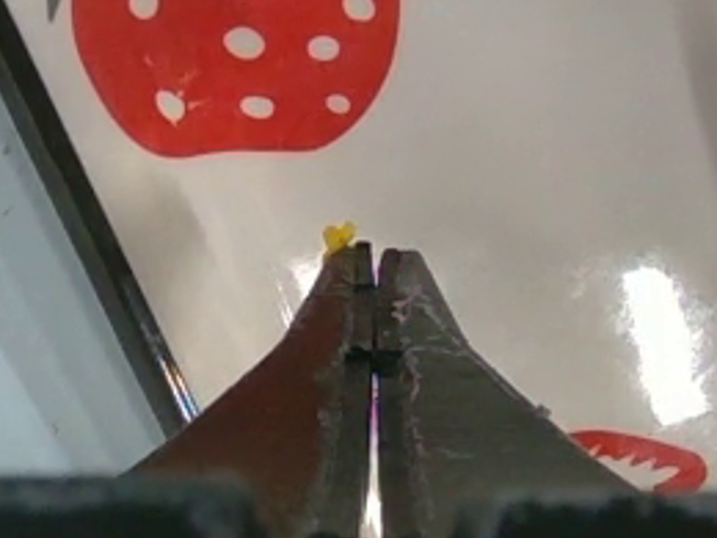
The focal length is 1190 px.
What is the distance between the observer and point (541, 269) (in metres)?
0.203

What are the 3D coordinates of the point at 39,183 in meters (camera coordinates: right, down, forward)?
(-0.043, -0.012, 0.161)

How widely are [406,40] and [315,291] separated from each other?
0.053 m

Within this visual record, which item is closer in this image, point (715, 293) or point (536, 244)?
point (536, 244)

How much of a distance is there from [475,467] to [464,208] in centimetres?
10.8

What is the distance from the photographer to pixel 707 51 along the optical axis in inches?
7.40

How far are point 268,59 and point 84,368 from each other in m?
0.057

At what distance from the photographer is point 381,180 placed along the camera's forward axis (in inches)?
7.04

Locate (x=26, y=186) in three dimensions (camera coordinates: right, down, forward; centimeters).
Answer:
(-4.4, -1.1, 16.0)

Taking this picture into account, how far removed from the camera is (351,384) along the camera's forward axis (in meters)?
0.100

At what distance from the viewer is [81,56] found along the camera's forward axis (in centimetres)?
14.3

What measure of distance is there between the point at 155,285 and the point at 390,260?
0.049 meters

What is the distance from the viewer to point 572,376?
0.729 ft

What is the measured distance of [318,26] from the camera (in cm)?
15.9

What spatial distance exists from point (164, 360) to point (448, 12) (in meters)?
0.062

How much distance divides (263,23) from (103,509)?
12.6cm

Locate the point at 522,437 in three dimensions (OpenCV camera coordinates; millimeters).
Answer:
(12, 12, 89)

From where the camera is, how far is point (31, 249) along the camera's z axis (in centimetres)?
16.6

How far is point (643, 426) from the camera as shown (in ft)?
0.786
